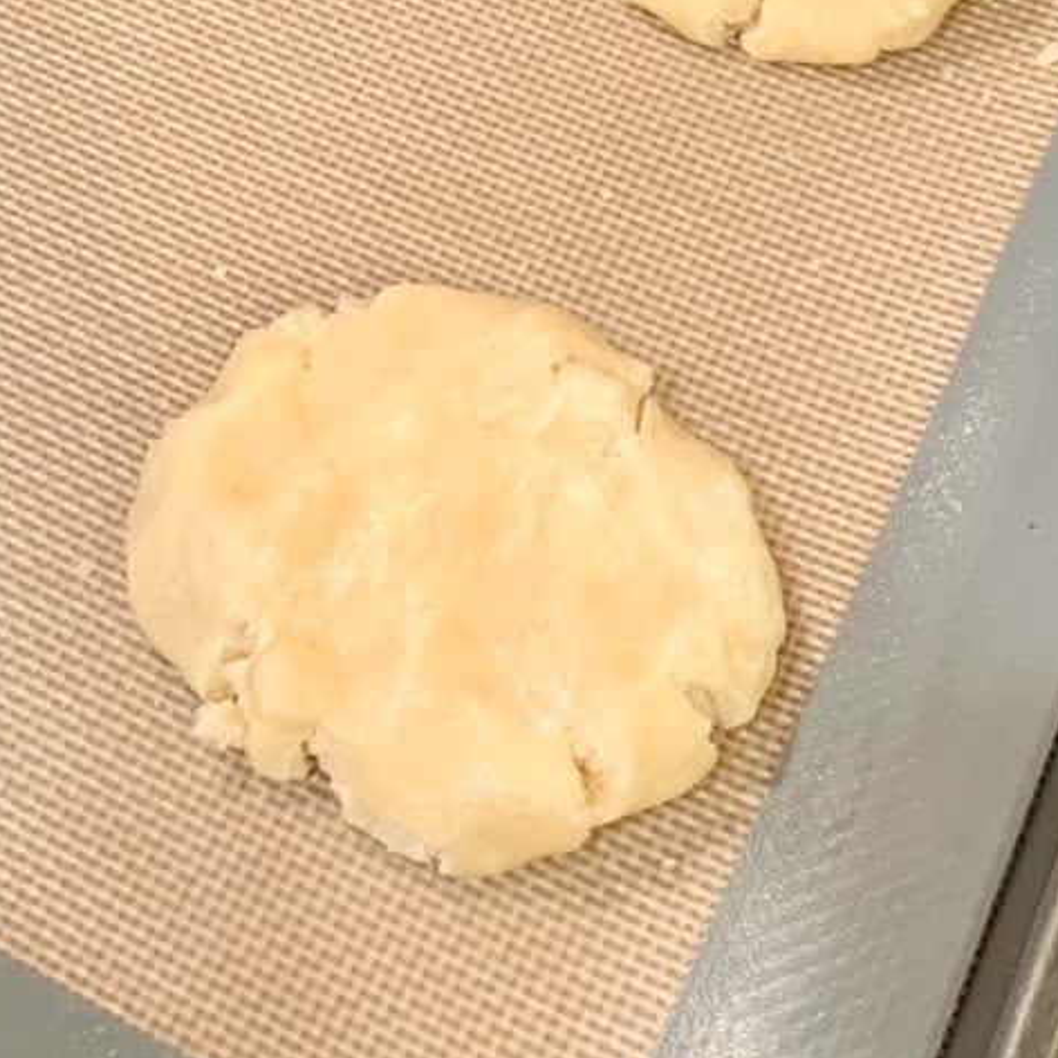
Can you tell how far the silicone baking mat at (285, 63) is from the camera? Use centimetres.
Estimated at 61.1 centimetres.
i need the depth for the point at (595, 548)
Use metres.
Approximately 0.555 metres.
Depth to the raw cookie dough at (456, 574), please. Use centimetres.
Roughly 55.4 centimetres.
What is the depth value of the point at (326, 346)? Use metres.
Roughly 0.573 metres.
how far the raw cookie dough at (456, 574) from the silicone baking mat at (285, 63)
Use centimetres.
9.5 centimetres or so.
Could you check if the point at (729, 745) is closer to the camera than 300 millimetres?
No.
